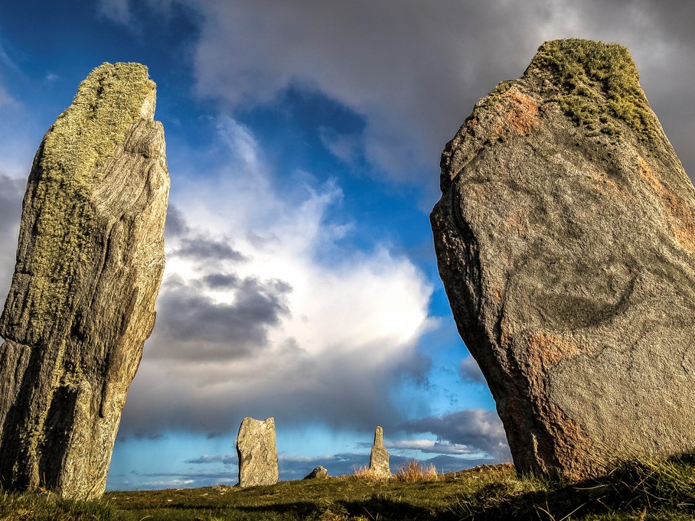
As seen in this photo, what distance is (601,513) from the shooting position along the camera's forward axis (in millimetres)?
5784

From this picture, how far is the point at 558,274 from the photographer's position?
776 cm

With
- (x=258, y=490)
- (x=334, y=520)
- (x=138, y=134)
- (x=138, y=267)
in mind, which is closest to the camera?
(x=334, y=520)

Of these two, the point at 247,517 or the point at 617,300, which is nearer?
the point at 617,300

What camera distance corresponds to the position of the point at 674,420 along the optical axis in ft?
23.1

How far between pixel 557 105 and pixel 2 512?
8812 millimetres

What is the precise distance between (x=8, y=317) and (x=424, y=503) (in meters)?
8.35

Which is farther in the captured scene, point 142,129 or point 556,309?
point 142,129

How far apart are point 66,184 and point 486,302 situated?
8.95m

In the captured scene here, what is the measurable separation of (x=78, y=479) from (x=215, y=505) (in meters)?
3.46

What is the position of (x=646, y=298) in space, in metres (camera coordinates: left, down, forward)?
(-3.26, 0.42, 7.55)

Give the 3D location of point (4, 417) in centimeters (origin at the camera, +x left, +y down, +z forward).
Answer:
(615, 282, 1077)

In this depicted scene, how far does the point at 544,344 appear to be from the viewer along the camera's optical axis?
24.0ft

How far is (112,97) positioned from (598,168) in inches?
413

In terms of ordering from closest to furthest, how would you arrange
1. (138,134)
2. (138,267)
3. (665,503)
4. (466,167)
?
(665,503) < (466,167) < (138,267) < (138,134)

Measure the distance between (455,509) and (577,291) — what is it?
9.29ft

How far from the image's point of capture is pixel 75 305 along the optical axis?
1105cm

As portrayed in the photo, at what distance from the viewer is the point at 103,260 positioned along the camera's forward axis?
11180 mm

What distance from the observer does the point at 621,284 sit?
767 cm

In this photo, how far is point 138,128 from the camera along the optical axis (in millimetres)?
13579

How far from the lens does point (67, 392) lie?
34.6 ft

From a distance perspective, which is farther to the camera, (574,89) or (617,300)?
(574,89)

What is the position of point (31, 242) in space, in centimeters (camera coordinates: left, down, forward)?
(632, -37, 1210)
